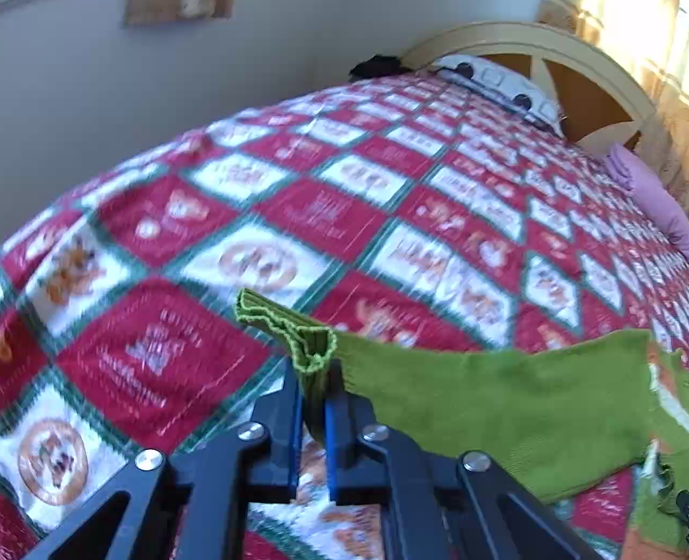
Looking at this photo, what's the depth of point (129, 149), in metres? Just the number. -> 0.907
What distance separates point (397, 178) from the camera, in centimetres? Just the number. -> 37.1
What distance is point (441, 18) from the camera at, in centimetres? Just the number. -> 121.9
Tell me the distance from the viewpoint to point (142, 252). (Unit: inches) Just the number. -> 8.0
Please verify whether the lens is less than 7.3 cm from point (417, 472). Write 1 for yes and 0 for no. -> 1
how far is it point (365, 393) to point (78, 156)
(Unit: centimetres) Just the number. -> 110.6
